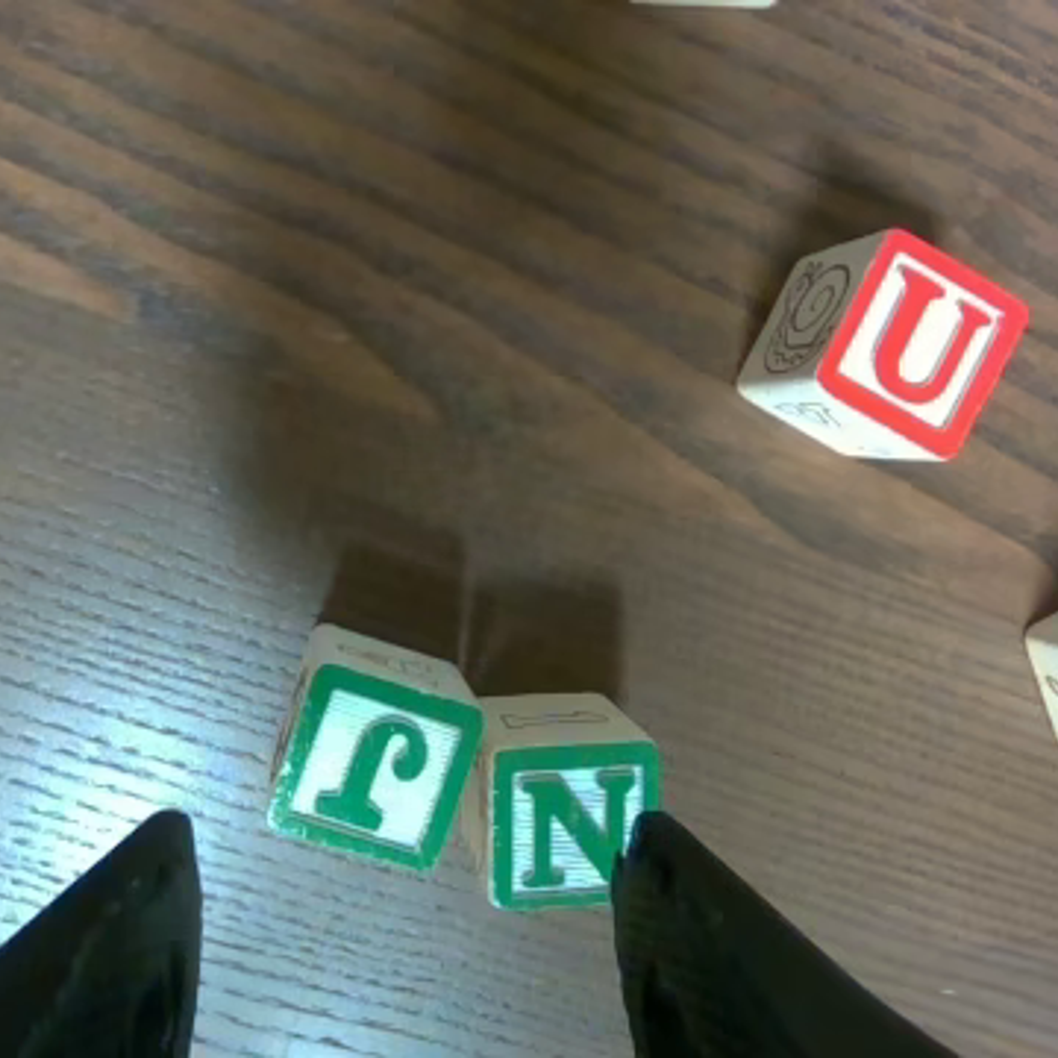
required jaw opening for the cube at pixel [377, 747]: 3 cm
